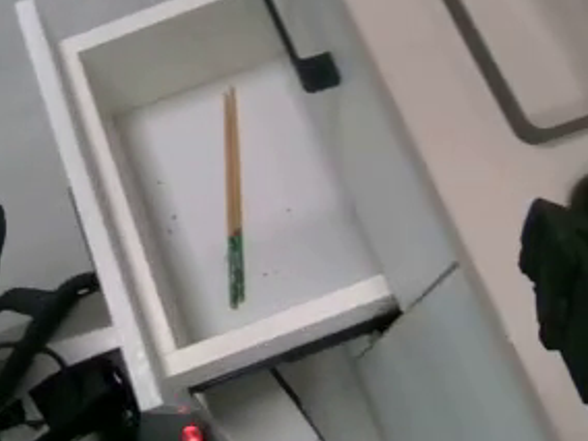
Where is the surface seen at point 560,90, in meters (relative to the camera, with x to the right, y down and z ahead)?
(0.104, -0.052, 0.283)

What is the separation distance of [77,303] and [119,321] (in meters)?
0.353

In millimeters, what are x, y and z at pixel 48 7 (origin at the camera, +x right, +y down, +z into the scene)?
(-434, -375, 1156)

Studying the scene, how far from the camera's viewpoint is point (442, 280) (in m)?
0.368

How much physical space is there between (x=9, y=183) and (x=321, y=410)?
0.619m

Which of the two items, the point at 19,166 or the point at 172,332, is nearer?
the point at 172,332

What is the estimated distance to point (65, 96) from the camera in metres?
0.561

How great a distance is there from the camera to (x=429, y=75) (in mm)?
289

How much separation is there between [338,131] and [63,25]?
0.845 m

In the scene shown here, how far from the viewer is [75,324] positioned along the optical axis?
2.671ft

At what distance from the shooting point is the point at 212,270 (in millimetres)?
691

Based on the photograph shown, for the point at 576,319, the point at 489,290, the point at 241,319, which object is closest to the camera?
the point at 576,319

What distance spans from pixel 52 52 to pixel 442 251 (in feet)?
1.314

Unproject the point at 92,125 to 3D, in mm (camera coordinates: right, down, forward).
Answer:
(-181, -84, 587)

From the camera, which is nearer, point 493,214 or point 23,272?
point 493,214

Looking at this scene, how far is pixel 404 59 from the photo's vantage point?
29.1 centimetres

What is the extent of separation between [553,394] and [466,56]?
0.137m

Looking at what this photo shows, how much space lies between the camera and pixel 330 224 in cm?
69.7

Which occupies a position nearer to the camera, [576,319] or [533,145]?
[576,319]

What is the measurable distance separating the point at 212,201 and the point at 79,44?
206 millimetres

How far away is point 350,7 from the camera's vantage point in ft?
0.976

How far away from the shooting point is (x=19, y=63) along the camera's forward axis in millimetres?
1132

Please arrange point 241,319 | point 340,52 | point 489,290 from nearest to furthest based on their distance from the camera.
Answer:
point 489,290, point 340,52, point 241,319
